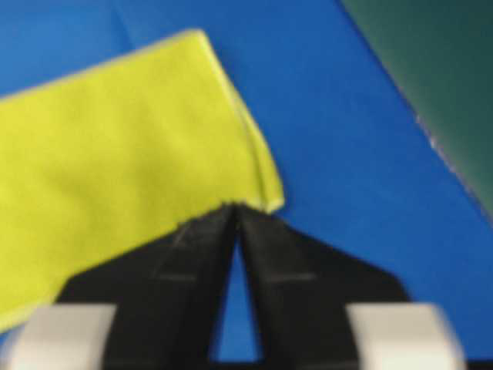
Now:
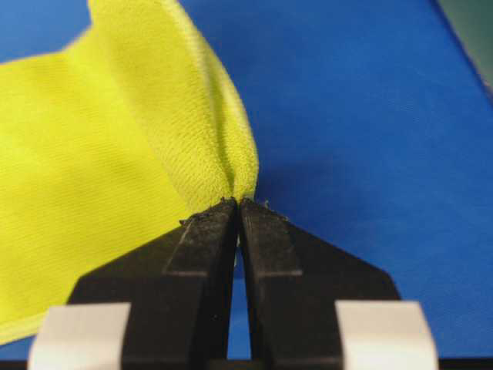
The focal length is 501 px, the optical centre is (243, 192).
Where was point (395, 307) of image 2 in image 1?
on the gripper
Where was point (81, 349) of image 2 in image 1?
on the gripper
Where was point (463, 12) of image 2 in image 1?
[378, 34]
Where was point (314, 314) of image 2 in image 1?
on the gripper
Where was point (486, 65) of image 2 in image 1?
[399, 76]
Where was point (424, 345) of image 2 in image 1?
on the gripper
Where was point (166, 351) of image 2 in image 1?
on the gripper
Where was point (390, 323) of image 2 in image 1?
on the gripper
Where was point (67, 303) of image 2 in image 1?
on the gripper
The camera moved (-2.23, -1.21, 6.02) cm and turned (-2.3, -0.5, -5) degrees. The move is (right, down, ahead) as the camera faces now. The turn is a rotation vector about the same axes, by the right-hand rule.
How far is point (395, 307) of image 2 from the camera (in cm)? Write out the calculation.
Same point in image 1: it moves with the camera, so can't triangulate
Estimated depth: about 7.8 cm
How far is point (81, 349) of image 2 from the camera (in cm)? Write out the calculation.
Same point in image 1: it moves with the camera, so can't triangulate
Estimated depth: about 7.8 cm
